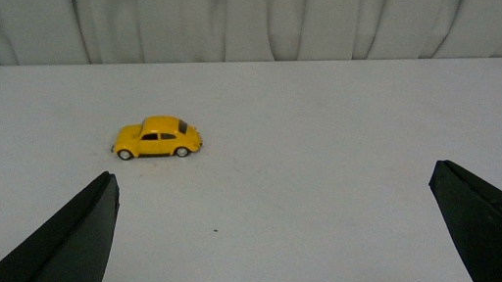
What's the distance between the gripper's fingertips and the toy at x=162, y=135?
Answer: 35 cm
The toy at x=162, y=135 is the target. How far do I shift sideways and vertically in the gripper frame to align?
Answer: 8 cm to the left, 20 cm down
